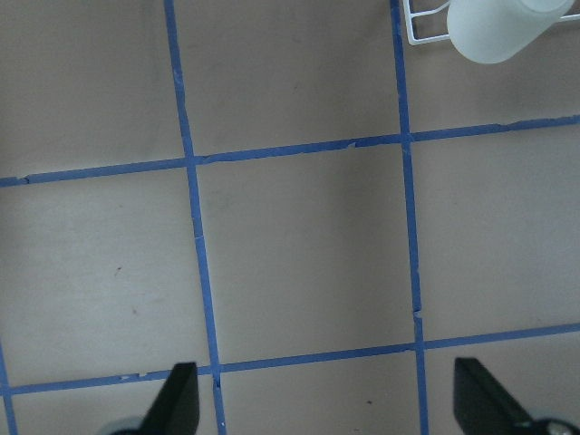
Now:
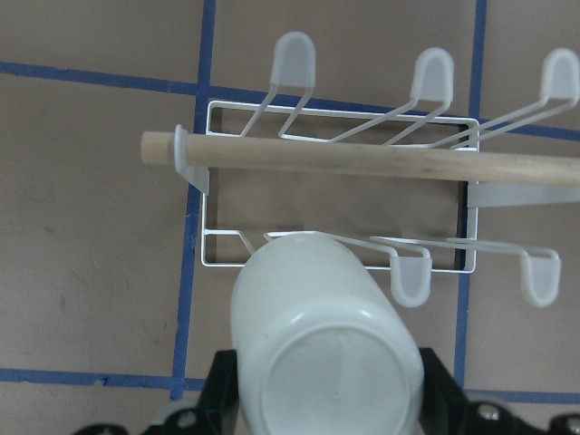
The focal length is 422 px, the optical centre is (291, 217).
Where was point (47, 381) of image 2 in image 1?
[315, 150]
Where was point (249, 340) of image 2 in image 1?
moved
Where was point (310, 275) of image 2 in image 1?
out of view
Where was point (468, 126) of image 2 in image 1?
out of view
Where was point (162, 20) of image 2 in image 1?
out of view
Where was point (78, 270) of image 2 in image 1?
[321, 66]
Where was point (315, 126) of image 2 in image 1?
out of view
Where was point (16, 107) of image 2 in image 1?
out of view
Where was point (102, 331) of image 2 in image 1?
[346, 107]
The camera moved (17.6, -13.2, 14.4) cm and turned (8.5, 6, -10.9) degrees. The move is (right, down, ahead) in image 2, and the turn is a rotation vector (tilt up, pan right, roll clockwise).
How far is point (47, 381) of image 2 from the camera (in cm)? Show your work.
In image 1: (315, 150)
Lens distortion: small
Without the rotation = (315, 150) rotated by (-8.5, -6, 10.9) degrees = (277, 214)
Shift in x = 277 - 47 = 230 px
Pixels from centre = 277 - 291 = -14 px
Depth = (focal length · move right - pixels from centre · move ahead) / shift = (422 · 17.6 - (-14) · 14.4) / 230 = (7427.2 - (-201.6)) / 230 = 7628.8 / 230 = 33.2 cm
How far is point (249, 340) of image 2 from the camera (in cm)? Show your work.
In image 1: it moved, so can't triangulate
Estimated depth ≈ 13.6 cm
